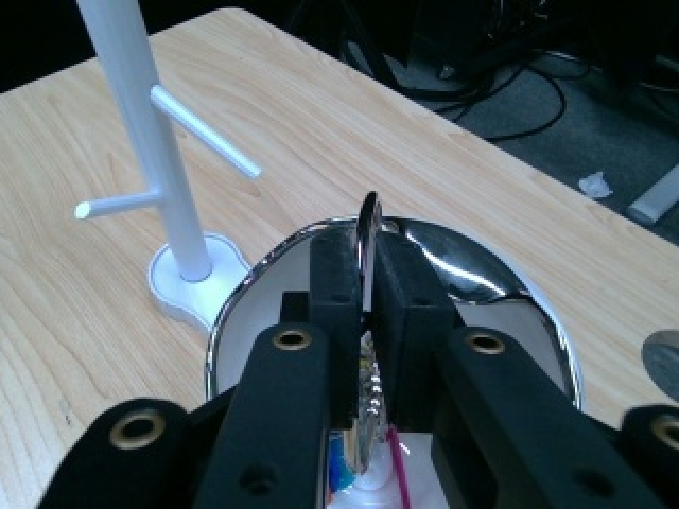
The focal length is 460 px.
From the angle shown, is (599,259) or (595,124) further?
(595,124)

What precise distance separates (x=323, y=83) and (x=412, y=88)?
3.916ft

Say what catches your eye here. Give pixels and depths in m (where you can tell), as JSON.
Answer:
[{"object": "stand", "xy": [141, 117], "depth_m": 0.188}, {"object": "thin metal key", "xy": [370, 225]}]

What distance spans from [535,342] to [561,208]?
20.9 cm

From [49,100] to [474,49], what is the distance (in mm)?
1333

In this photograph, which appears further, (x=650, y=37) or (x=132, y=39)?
(x=650, y=37)

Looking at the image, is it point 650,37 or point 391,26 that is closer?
point 650,37

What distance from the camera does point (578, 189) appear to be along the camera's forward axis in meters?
1.274

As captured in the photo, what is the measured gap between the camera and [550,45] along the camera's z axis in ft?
5.533

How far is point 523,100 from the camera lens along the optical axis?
4.999 feet

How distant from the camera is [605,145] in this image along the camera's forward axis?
1.393 metres

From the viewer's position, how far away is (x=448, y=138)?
1.256ft

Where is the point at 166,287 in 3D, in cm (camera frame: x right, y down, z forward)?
(-10.3, 2.0, 27.2)

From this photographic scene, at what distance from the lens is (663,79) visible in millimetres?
1614

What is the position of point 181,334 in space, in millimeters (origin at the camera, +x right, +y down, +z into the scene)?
(-93, 47, 269)

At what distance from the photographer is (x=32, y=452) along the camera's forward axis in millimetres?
226

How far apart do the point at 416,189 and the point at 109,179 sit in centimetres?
23.6

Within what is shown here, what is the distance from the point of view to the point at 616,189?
1.285 m
